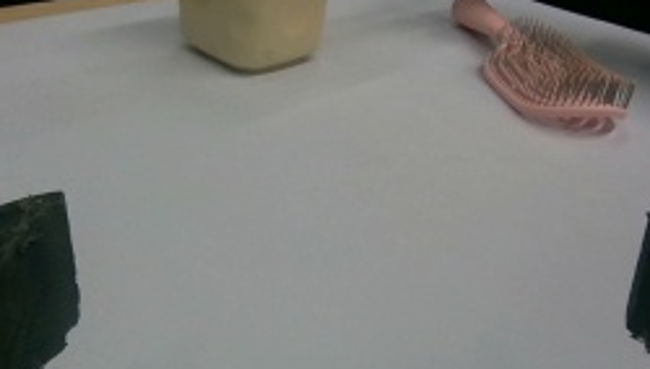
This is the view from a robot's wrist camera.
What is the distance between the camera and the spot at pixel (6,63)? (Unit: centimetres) 34.8
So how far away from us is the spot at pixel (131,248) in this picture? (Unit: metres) 0.220
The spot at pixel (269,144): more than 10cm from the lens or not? yes
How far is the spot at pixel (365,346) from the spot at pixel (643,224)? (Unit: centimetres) 17.4
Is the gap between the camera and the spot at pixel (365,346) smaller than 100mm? no
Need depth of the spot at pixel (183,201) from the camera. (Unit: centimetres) 25.1
